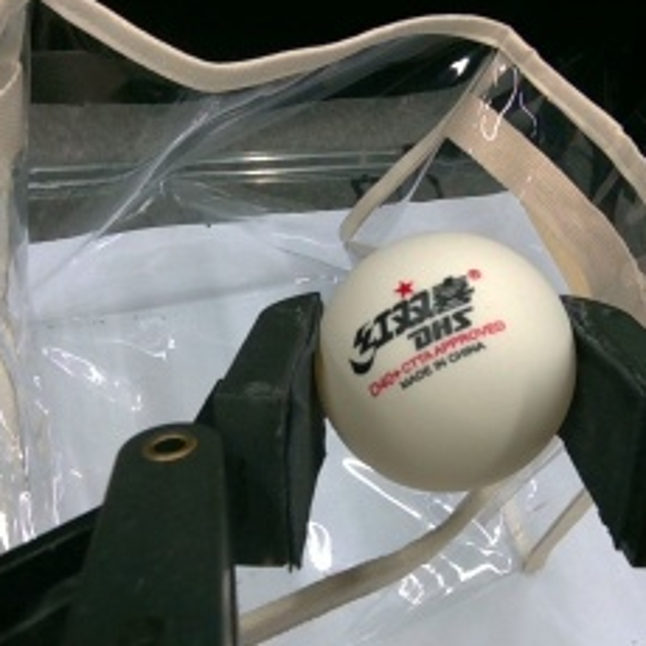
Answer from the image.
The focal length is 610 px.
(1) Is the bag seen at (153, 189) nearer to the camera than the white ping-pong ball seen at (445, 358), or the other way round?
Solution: Should be the white ping-pong ball.
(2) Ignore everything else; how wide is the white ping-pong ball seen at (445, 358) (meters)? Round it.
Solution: Best guess: 0.04 meters.
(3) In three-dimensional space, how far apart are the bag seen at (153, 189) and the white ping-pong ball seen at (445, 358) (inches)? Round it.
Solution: Around 10 inches.
